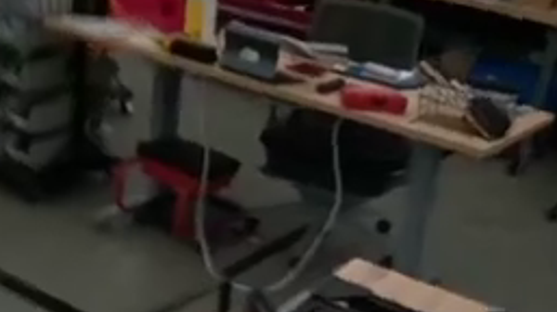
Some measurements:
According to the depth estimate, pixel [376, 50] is 10.0 ft from the camera.
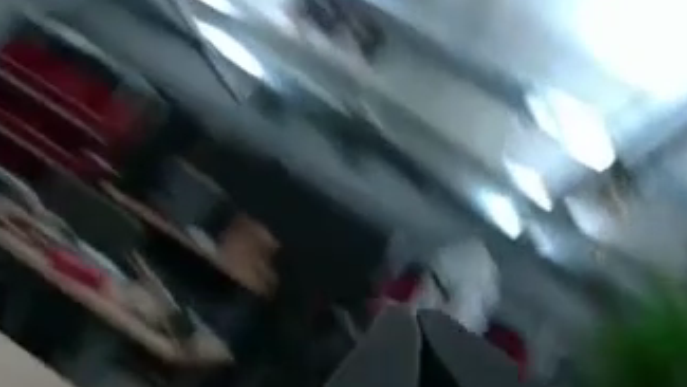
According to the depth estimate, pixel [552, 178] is 15.0 ft from the camera.
